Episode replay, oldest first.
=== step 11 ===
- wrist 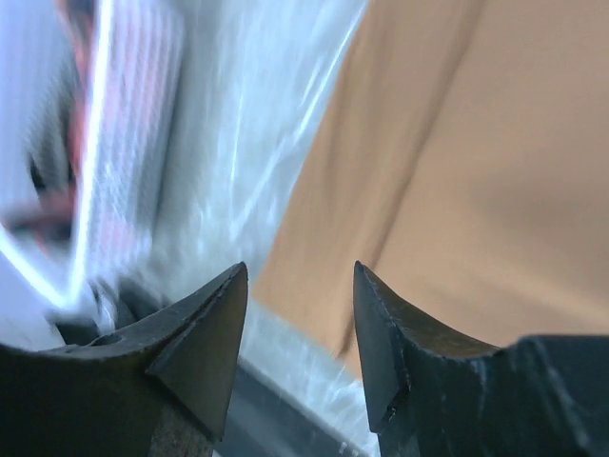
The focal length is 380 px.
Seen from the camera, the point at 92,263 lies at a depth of 14.9 inches.
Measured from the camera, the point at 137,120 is 14.1 inches away.
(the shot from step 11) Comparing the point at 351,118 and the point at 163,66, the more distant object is the point at 163,66.
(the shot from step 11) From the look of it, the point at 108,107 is 12.7 inches from the camera.
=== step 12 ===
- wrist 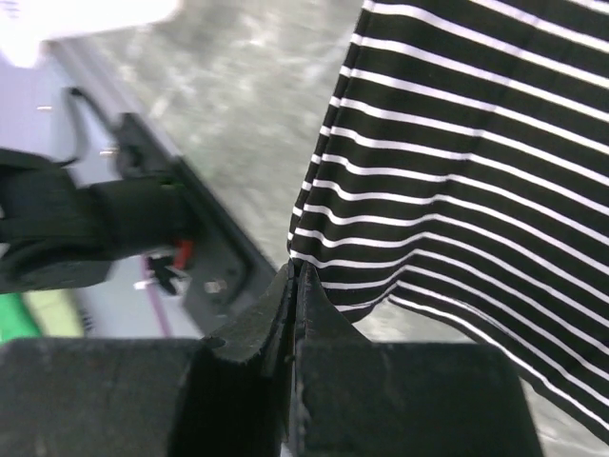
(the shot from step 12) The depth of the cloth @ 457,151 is 6.2 inches.
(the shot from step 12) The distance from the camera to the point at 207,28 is 10.1 inches.
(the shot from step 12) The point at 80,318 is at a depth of 21.3 inches.
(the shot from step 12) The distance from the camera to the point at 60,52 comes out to 16.3 inches.
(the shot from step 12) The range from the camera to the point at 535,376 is 6.7 inches.
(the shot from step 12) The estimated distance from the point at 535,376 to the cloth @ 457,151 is 4.3 inches.
